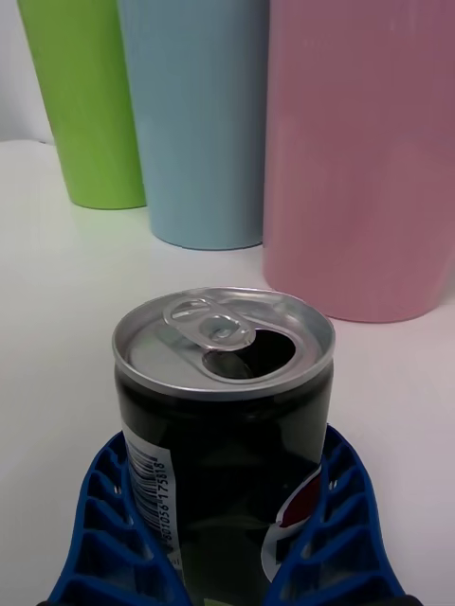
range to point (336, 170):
22 cm
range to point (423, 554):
14 cm
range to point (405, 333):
26 cm
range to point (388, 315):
26 cm
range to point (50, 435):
19 cm
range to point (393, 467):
18 cm
